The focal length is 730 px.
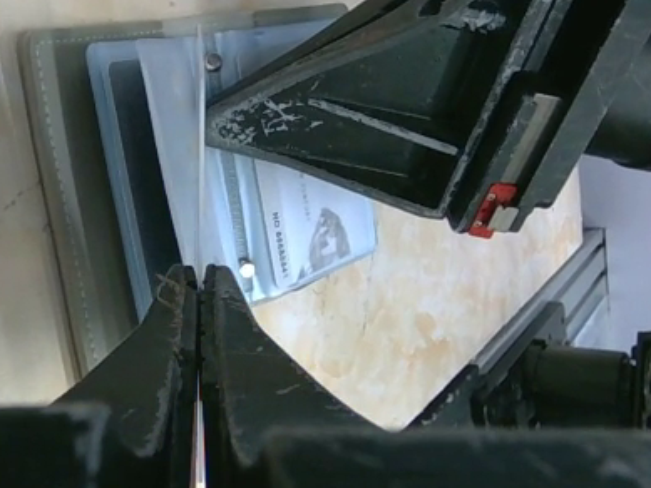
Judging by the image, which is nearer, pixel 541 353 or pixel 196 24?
pixel 196 24

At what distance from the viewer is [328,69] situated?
0.695 ft

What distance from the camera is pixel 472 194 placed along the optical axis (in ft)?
0.73

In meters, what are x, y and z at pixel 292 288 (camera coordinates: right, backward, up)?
(-0.013, -0.260, -0.015)

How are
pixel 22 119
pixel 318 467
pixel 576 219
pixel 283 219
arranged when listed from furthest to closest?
pixel 576 219 > pixel 283 219 > pixel 22 119 > pixel 318 467

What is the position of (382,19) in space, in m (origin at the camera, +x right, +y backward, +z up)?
(0.016, -0.213, 0.066)

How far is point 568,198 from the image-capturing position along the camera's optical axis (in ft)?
2.30

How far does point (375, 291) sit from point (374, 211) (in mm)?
39

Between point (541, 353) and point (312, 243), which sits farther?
point (541, 353)

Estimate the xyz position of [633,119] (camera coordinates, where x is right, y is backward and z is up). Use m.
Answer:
(0.086, -0.220, 0.036)

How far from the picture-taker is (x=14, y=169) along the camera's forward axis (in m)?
0.17

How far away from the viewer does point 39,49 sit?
0.18m

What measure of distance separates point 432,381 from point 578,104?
0.806ft

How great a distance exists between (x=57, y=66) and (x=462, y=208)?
12.6 cm

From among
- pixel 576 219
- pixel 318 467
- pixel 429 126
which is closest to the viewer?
pixel 318 467

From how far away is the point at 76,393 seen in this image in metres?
0.08

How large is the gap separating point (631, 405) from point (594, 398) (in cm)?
2.1

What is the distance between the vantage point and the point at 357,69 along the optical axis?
0.21 metres

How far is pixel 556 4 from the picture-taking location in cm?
19.8

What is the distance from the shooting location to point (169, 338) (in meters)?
0.10

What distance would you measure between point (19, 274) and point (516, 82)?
14.4cm

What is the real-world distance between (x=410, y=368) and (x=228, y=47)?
0.23 m

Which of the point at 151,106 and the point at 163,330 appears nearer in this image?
the point at 163,330
